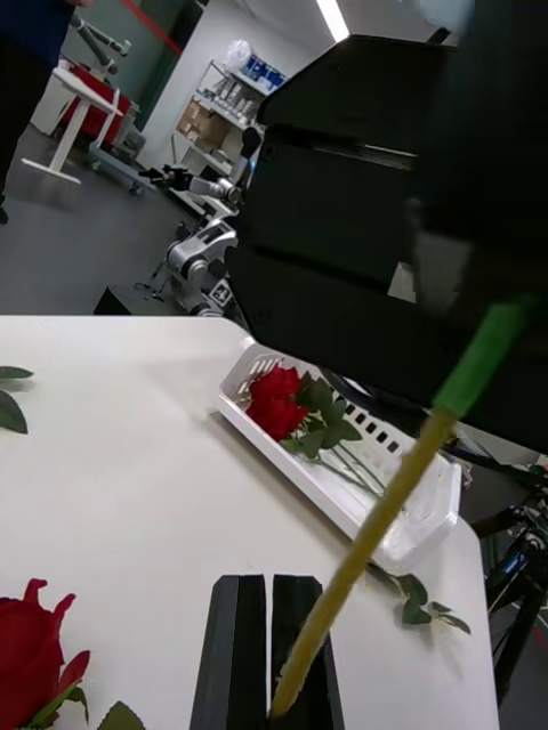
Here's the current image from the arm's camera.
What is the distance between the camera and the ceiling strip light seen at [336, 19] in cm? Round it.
Roughly 476 cm
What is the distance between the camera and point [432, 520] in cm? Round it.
Roughly 58 cm
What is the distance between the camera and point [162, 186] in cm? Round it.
Roughly 196 cm
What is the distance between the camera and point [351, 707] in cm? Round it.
Roughly 38 cm
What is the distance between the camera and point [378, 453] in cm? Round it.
Roughly 80 cm
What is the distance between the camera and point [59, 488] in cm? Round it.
Roughly 39 cm
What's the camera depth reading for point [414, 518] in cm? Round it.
Roughly 67 cm
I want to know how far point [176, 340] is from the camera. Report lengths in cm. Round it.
Roughly 80 cm
